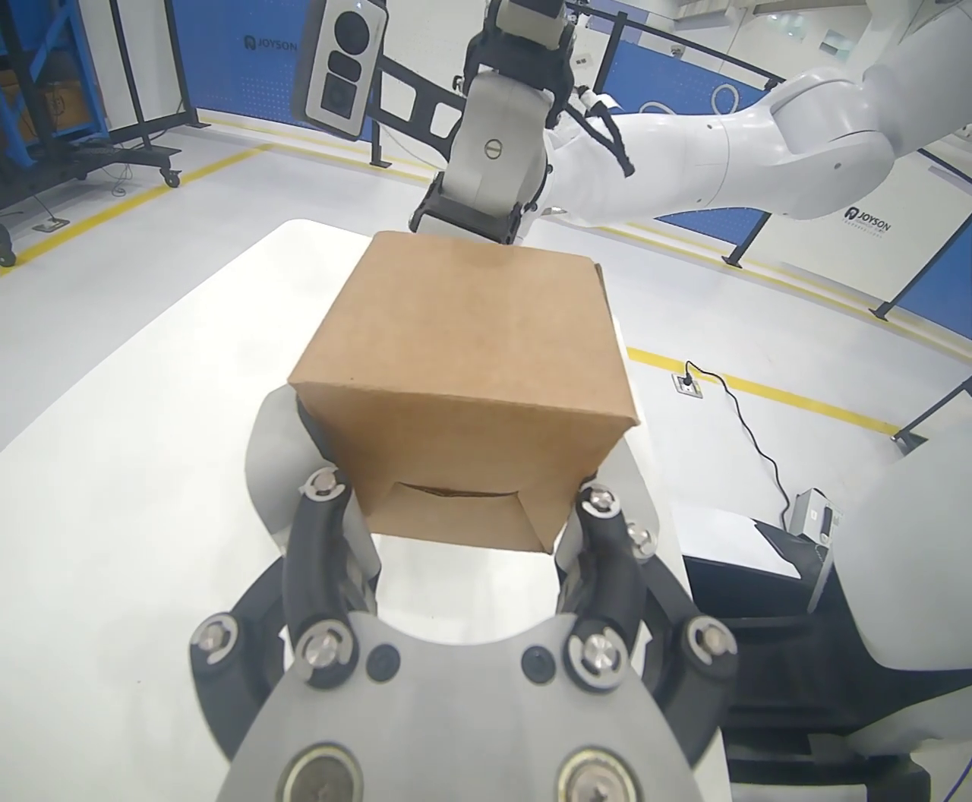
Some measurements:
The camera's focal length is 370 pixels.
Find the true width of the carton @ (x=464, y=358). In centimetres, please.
8.1 centimetres.
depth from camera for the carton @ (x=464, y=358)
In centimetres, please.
8.9 centimetres.
